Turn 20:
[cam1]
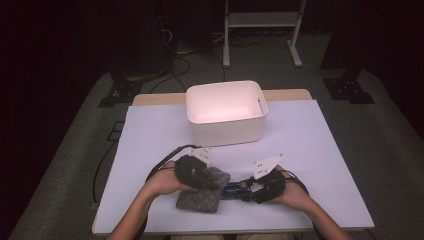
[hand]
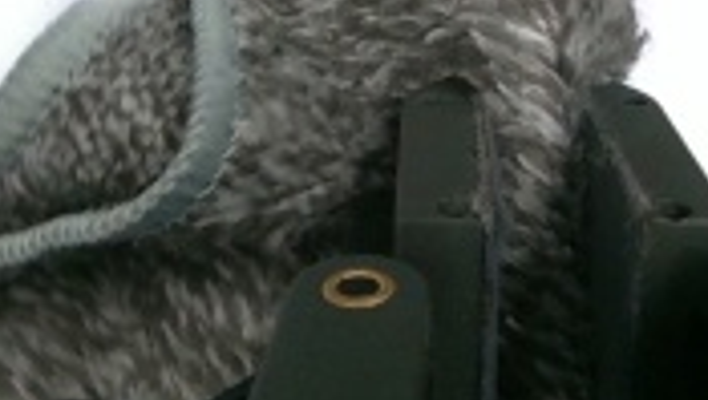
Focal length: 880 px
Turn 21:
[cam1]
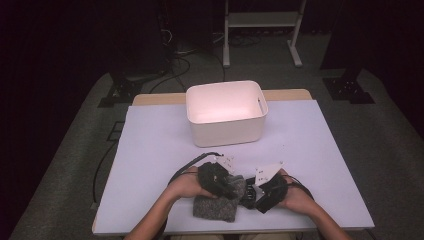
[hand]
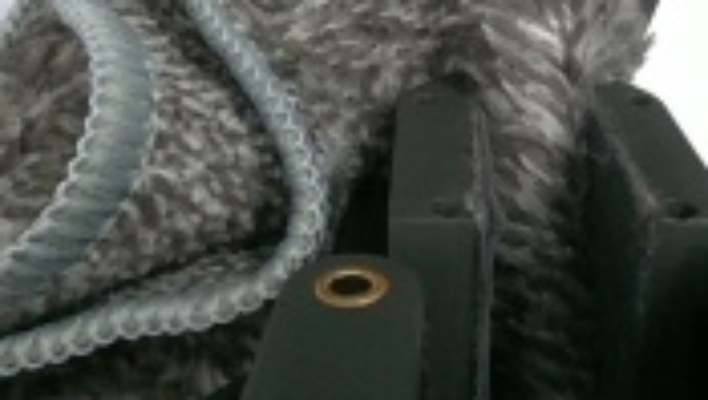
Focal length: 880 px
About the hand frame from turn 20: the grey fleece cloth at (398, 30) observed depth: 0.090m.
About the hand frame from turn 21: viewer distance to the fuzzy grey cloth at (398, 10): 0.088m.
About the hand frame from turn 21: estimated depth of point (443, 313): 0.072m.
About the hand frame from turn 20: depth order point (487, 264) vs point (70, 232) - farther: Point (70, 232).
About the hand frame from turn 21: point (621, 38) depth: 0.102m.
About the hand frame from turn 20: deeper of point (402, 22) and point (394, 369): Point (402, 22).
